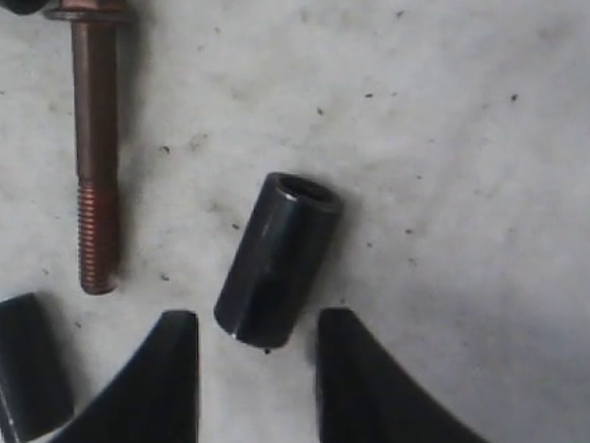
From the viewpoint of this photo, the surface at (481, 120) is 13.1 cm away.
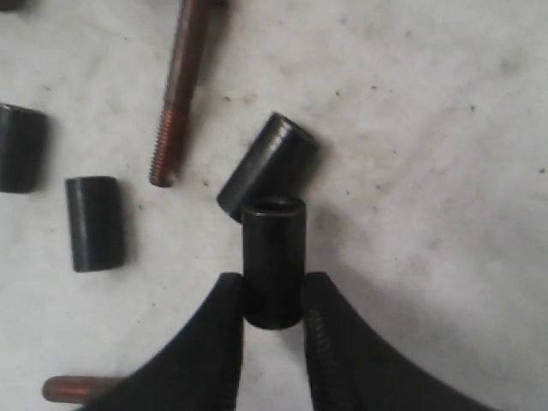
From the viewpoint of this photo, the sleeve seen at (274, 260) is 10.7 cm away.
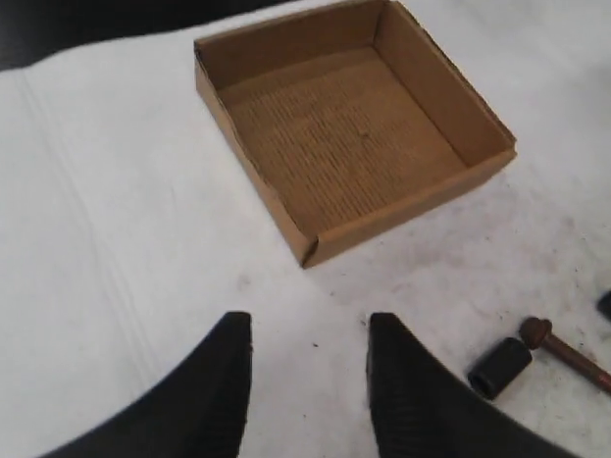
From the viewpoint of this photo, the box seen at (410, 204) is 27.1 cm away.
